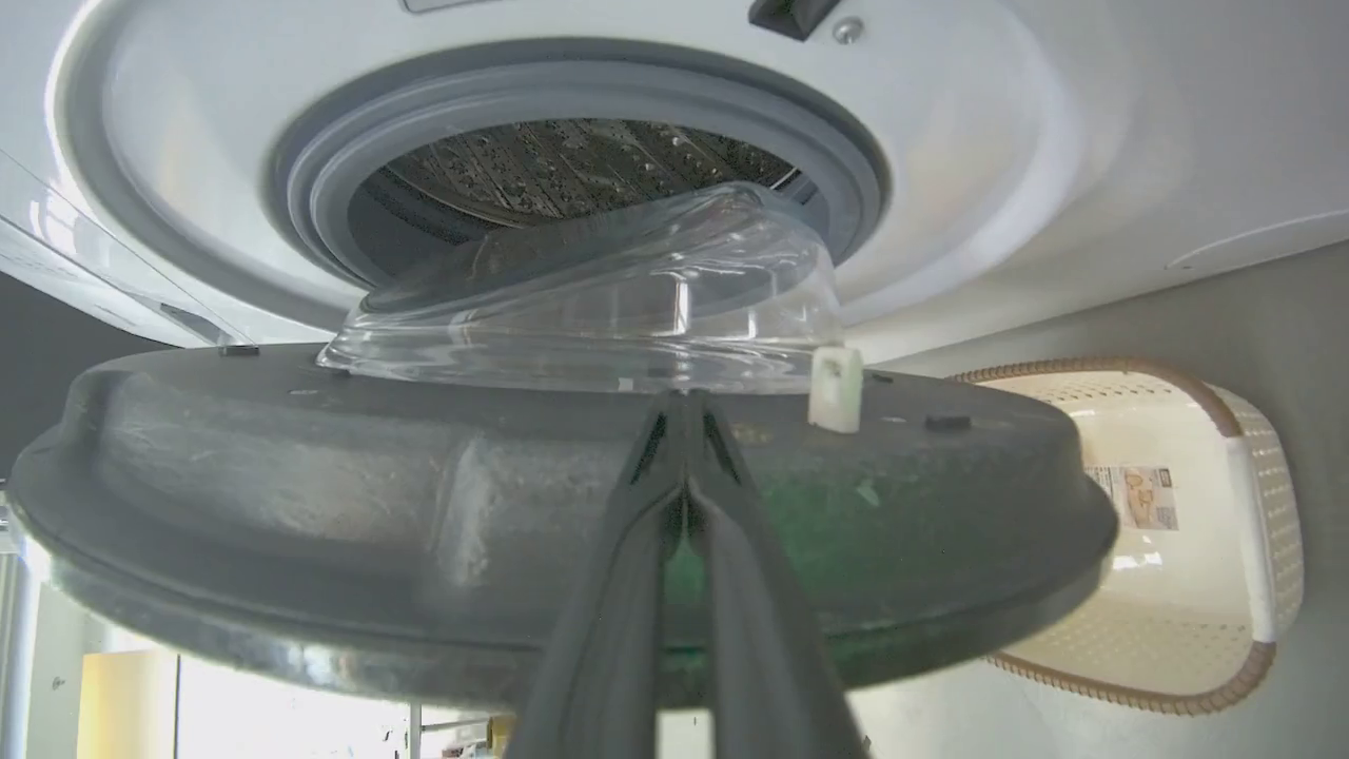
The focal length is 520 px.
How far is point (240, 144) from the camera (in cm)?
19.0
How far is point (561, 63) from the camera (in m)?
0.16
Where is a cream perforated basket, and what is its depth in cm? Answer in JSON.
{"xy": [1164, 646], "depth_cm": 38.0}
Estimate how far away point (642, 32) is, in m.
0.15
